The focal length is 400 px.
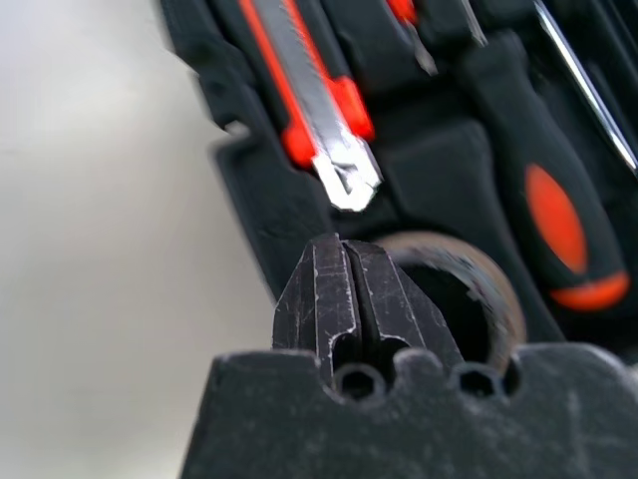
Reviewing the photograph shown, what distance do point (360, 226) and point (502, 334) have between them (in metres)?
0.045

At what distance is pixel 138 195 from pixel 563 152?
13.7 cm

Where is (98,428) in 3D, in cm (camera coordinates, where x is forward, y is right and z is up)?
(13.1, -7.3, -6.4)

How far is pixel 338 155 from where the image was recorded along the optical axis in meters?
0.111

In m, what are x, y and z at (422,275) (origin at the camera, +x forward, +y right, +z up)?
(0.104, 0.028, -0.010)

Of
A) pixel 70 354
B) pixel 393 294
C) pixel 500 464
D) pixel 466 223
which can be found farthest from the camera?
pixel 70 354

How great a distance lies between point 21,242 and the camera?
0.467ft

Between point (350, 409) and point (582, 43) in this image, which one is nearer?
point (350, 409)

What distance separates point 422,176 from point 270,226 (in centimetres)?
4.4

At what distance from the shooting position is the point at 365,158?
110mm

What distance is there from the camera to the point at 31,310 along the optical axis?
139mm

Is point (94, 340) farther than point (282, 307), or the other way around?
point (94, 340)

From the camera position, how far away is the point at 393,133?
12.2 centimetres

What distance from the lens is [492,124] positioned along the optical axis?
11.3 cm

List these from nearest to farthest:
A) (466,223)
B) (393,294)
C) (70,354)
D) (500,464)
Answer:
(500,464) < (393,294) < (466,223) < (70,354)

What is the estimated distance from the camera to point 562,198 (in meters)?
0.111

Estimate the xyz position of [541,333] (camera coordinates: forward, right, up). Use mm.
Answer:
(98, 57, -24)

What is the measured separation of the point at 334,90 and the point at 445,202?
47 mm

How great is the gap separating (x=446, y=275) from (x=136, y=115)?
0.396 ft

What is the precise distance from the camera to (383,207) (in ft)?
0.351

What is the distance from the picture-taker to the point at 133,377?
0.133 m

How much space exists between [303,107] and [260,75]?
0.69 inches

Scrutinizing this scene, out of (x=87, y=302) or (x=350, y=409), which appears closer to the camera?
(x=350, y=409)
